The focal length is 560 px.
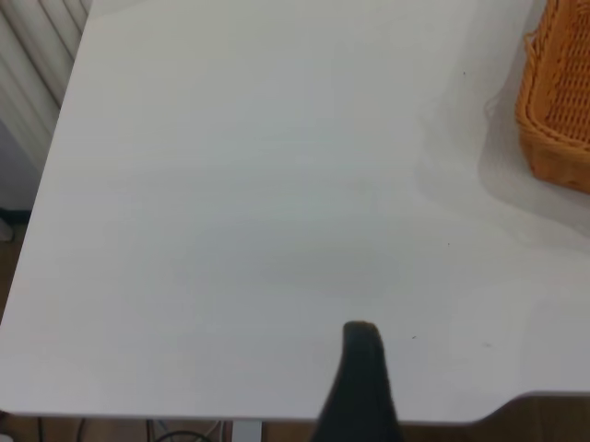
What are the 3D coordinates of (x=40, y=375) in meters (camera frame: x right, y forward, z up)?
(-0.218, 0.476, -0.123)

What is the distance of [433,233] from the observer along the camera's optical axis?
0.515 m

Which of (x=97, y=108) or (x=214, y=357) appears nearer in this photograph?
(x=214, y=357)

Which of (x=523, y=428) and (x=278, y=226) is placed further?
(x=523, y=428)

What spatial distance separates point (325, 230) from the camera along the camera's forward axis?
52.5 centimetres

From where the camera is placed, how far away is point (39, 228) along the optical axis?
545mm

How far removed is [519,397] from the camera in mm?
435

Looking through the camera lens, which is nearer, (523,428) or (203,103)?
(203,103)

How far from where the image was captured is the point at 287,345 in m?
0.473

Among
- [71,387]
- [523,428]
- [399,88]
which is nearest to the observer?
[71,387]

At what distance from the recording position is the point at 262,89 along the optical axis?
61.2cm

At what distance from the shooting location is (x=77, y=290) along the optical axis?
51.2 centimetres

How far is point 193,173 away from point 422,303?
0.257 metres

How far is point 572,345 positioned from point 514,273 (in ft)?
0.240

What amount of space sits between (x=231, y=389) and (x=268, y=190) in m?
0.194

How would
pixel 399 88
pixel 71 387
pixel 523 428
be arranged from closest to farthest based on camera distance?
pixel 71 387 < pixel 399 88 < pixel 523 428

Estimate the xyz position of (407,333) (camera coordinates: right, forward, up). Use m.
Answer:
(0.088, 0.470, -0.088)

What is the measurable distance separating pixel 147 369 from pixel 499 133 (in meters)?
0.399

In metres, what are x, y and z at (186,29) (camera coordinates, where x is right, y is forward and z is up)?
(-0.133, 0.659, 0.230)

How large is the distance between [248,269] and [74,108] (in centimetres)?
27.7

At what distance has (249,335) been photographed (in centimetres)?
48.1

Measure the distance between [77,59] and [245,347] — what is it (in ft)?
1.305

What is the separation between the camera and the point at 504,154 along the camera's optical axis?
552mm
